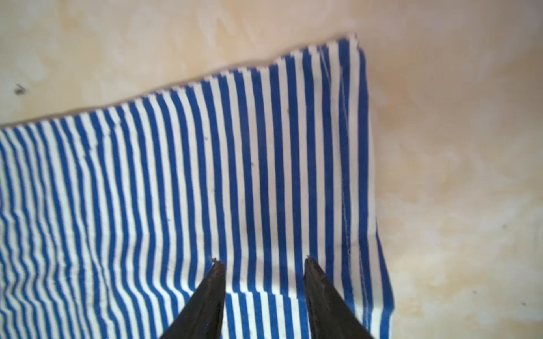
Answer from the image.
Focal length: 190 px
Prompt: How does the arm need to move the fingertips, in the gripper frame, to reach the cloth seen at column 225, row 168, in millimetres? Format: JSON Count left and up and forward as positive.
Response: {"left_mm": 22, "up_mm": 33, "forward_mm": 38}

